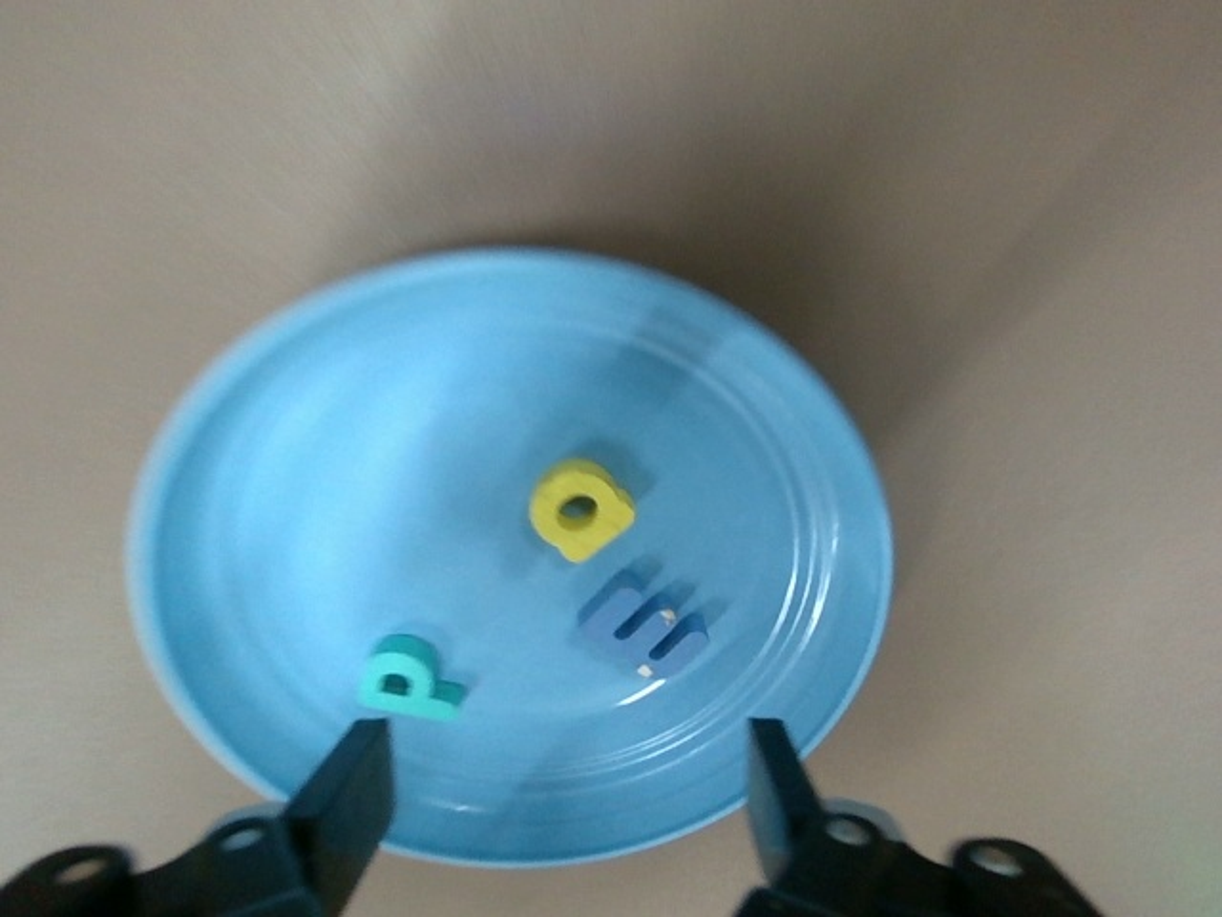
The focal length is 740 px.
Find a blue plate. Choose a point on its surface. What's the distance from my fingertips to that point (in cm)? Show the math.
Where the fingertips would meet: pixel (570, 746), depth ≈ 16.4 cm
Blue plate: pixel (210, 499), depth ≈ 18.7 cm
Forward = object depth - fingertip depth = 18.7 - 16.4 = 2.3 cm
Right of the fingertips ≈ -9.3 cm
Down from the fingertips ≈ -5.4 cm
Straight-line distance = sqrt(forward^2 + right^2 + down^2) = sqrt(2.3^2 + (-9.3)^2 + (-5.4)^2) = 11.0 cm
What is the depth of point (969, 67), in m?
0.172
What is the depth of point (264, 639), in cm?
21.1
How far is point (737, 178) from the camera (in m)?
0.178
